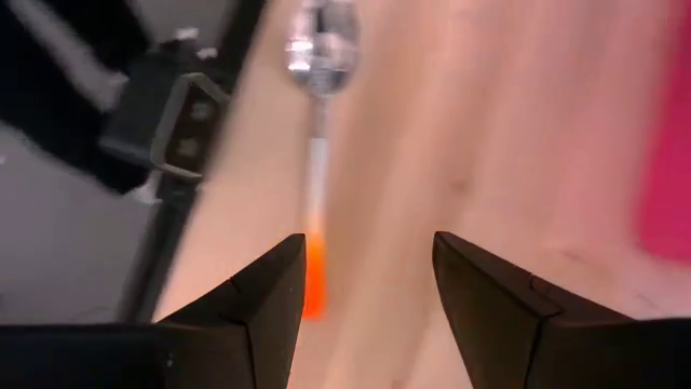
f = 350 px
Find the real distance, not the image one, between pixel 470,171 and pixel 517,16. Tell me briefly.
Straight-line distance, pixel 470,171 to pixel 517,16: 9.6cm.

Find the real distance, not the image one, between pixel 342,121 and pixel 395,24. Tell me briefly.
Straight-line distance, pixel 342,121 to pixel 395,24: 6.5cm.

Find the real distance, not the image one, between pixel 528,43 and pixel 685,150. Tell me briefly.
Straight-line distance, pixel 528,43 to pixel 685,150: 10.5cm.

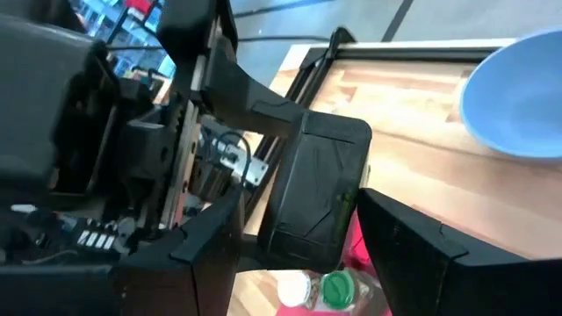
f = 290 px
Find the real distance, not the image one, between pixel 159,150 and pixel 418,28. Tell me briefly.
Straight-line distance, pixel 159,150 to pixel 418,28: 186.9cm.

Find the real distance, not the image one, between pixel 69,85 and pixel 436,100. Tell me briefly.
Straight-line distance, pixel 69,85 to pixel 436,100: 47.8cm.

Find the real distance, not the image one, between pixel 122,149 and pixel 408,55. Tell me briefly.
Straight-line distance, pixel 122,149 to pixel 408,55: 50.7cm.

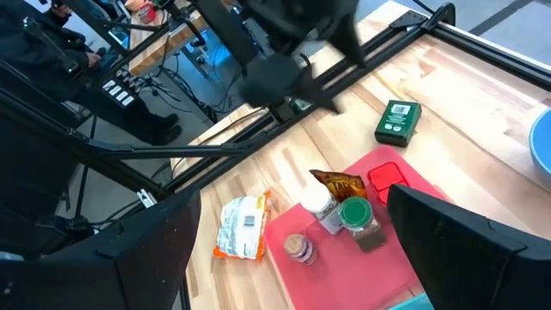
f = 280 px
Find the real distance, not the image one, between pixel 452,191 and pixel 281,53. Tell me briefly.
Straight-line distance, pixel 452,191 to pixel 281,53: 35.6cm.

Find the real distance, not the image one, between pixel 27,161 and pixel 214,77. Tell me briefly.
Straight-line distance, pixel 27,161 to pixel 214,77: 204.0cm.

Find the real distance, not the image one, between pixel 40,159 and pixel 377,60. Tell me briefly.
Straight-line distance, pixel 40,159 to pixel 377,60: 337.2cm.

